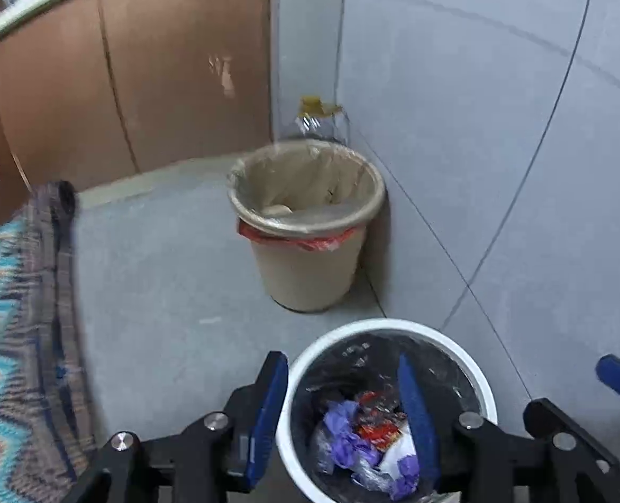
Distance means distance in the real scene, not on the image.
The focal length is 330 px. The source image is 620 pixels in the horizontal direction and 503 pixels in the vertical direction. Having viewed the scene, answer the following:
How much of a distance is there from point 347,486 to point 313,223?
376mm

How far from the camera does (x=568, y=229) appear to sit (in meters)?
0.210

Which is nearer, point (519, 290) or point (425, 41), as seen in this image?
point (519, 290)

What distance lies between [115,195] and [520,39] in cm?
115.4

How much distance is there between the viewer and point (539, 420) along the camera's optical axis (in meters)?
0.101

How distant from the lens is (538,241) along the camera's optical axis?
25.0 cm

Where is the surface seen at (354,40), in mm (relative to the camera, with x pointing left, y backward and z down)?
(-80, -568, -440)

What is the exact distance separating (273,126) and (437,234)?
0.709 metres

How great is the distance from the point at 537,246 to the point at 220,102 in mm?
892

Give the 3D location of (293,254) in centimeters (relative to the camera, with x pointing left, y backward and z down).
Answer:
(2.7, -54.0, 0.5)

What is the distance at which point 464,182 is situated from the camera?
35.2 centimetres

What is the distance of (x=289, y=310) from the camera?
2.314 feet

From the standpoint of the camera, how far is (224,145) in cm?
97.7

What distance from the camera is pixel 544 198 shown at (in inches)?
9.19

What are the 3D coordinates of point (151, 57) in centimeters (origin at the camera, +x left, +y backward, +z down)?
(44.6, -69.7, -53.4)

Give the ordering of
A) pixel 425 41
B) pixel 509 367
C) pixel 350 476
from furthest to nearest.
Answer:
1. pixel 350 476
2. pixel 425 41
3. pixel 509 367

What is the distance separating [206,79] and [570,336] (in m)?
0.972

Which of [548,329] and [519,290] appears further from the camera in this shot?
[519,290]

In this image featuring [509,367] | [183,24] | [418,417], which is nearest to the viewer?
[418,417]

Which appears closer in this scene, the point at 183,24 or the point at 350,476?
the point at 350,476

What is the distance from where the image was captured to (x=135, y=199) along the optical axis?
998 millimetres

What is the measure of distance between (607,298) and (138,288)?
88.9 cm

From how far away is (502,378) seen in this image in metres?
0.322
